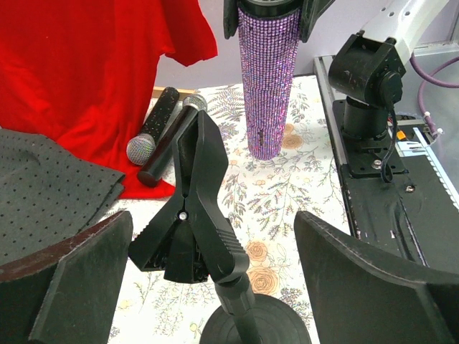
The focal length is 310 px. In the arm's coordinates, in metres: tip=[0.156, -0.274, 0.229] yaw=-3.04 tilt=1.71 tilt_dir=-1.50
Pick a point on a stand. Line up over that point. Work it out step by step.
Stand: pixel (187, 245)
Going straight down, the gripper lands at: (214, 214)
Offset right in the picture ≈ -0.011 m
Offset up in the picture ≈ -0.020 m
Picture right, in the arm's axes = (cos(yaw), sin(yaw)) = (cos(-3.04), sin(-3.04)) = (-0.995, -0.101)
Picture up, in the arm's axes = (-sin(yaw), cos(yaw)) = (0.101, -0.995)
Move = offset right · picture right + offset up · picture up = -0.011 · (-0.995, -0.101) + (-0.020) · (0.101, -0.995) = (0.009, 0.021) m
Target = tip + move = (0.156, -0.274) + (0.009, 0.021) = (0.165, -0.253) m
Distance to move = √(0.009² + 0.021²) = 0.023 m
Already lined up (within 0.02 m)? 0.023 ≥ 0.02, so no
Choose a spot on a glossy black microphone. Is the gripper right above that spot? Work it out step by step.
Glossy black microphone: pixel (151, 172)
Going straight down, the gripper lands at: (214, 214)
Offset right in the picture ≈ -0.144 m
Offset up in the picture ≈ 0.266 m
Picture right, in the arm's axes = (cos(yaw), sin(yaw)) = (cos(-3.04), sin(-3.04)) = (-0.995, -0.101)
Picture up, in the arm's axes = (-sin(yaw), cos(yaw)) = (0.101, -0.995)
Move = offset right · picture right + offset up · picture up = -0.144 · (-0.995, -0.101) + 0.266 · (0.101, -0.995) = (0.170, -0.250) m
Target = tip + move = (0.156, -0.274) + (0.170, -0.250) = (0.326, -0.524) m
Distance to move = √(0.170² + (-0.250)²) = 0.302 m
Lined up (within 0.02 m)? 0.302 ≥ 0.02, so no
